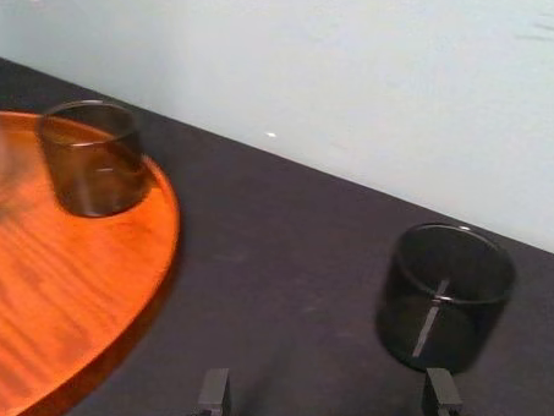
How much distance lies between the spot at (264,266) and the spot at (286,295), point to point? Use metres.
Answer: 0.03m.
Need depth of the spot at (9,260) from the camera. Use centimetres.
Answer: 32cm.
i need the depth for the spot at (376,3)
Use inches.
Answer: 14in.
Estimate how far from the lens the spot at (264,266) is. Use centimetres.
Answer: 33cm.
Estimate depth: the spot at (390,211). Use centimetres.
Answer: 40cm.
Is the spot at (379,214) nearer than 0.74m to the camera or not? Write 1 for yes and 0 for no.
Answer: 1
